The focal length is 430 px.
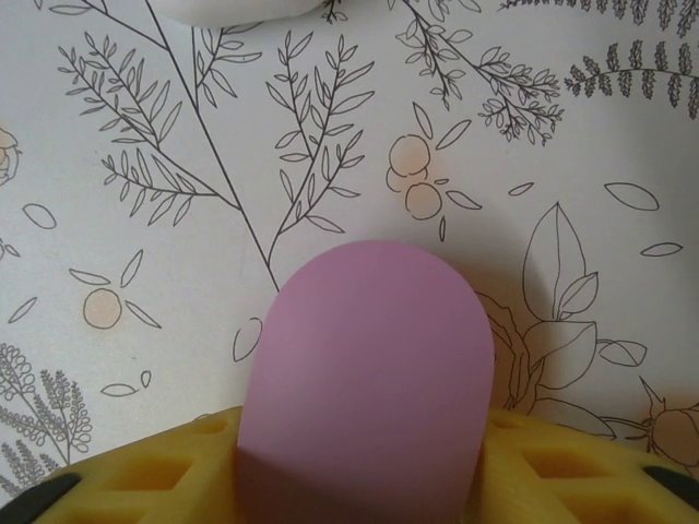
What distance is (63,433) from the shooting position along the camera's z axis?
0.316 feet

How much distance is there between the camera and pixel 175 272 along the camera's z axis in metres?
0.096

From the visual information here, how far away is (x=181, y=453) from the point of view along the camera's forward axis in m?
0.070

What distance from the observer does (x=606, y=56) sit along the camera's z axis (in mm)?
94

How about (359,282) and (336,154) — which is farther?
(336,154)

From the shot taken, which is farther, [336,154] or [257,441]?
[336,154]

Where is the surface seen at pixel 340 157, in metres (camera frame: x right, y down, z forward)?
(-0.003, -0.023, 0.095)

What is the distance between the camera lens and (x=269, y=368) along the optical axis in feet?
0.243

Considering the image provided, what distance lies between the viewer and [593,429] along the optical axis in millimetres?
94

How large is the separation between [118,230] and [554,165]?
0.099 metres

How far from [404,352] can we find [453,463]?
2.0 cm

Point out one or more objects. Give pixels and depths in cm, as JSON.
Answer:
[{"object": "pink case", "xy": [369, 349], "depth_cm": 7.1}]

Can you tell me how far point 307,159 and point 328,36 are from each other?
0.093 feet

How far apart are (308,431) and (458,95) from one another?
76 millimetres

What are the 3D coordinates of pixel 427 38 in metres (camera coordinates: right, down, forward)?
(0.017, -0.050, 0.095)

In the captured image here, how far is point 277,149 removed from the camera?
0.095 metres

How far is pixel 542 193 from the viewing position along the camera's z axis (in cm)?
9.4
